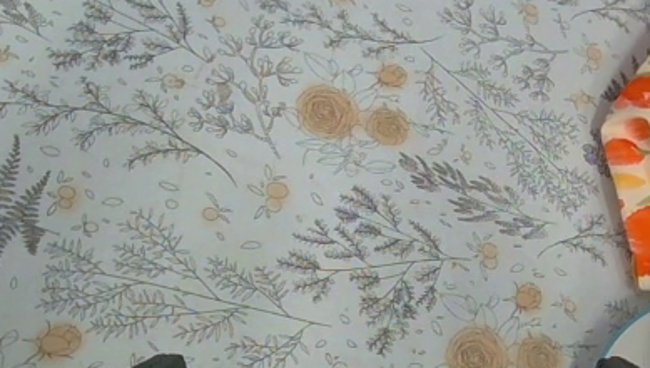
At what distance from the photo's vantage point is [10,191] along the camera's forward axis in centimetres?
41.0

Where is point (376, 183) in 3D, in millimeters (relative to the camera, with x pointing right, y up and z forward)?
(34, 0, 457)

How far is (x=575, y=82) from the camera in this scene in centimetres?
52.6

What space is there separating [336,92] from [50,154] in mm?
175

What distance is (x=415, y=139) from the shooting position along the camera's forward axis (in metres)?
0.48

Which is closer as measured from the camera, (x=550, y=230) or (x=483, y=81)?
(x=550, y=230)

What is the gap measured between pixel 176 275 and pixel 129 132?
91mm

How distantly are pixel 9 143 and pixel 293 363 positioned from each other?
0.654 feet

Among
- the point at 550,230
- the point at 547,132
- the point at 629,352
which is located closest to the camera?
the point at 629,352

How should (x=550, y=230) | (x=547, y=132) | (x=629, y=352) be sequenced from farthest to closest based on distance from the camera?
(x=547, y=132), (x=550, y=230), (x=629, y=352)

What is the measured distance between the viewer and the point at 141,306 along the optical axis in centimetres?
39.6

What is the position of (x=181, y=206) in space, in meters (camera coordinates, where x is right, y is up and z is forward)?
(-0.081, -0.014, 0.426)

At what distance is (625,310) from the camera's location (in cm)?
45.3

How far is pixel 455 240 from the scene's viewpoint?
450mm

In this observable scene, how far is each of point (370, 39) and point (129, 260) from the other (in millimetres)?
219

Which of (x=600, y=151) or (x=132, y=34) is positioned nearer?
(x=132, y=34)

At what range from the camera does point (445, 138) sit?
1.582 ft

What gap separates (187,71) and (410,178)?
0.500 ft

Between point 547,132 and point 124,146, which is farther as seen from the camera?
point 547,132

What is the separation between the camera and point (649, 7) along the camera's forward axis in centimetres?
57.6

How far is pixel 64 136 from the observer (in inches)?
16.97

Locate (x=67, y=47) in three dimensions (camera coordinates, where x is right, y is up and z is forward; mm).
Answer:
(-150, 79, 455)

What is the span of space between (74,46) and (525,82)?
29.7 cm
